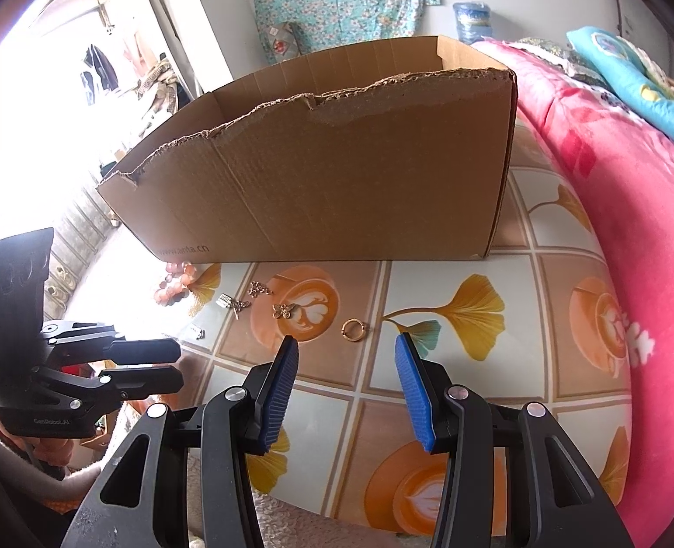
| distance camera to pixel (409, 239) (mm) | 150 |
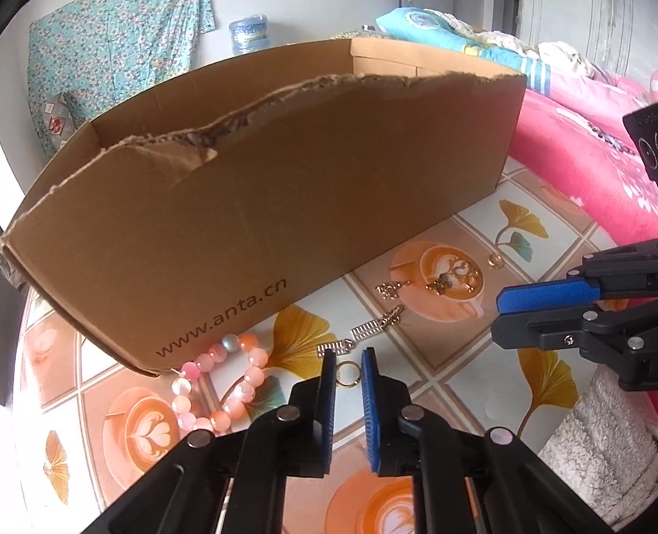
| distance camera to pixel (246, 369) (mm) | 136 |
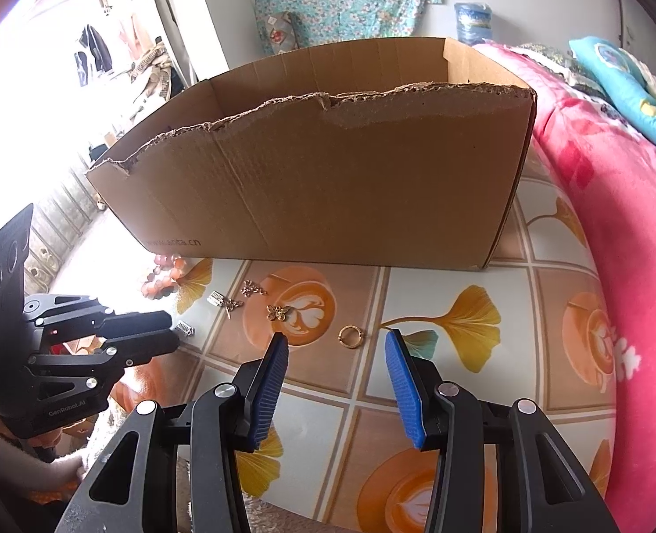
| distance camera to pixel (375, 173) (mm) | 113 |
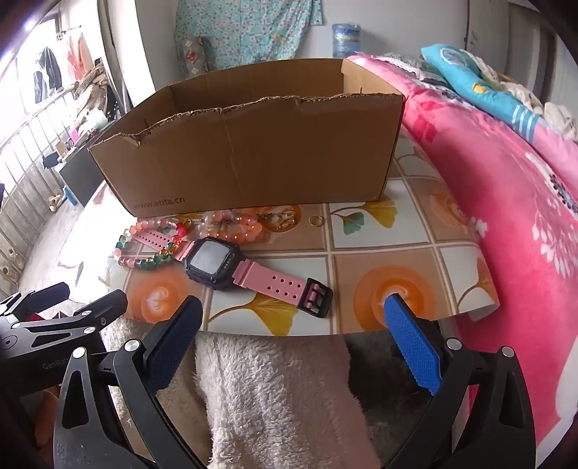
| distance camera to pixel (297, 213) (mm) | 208 |
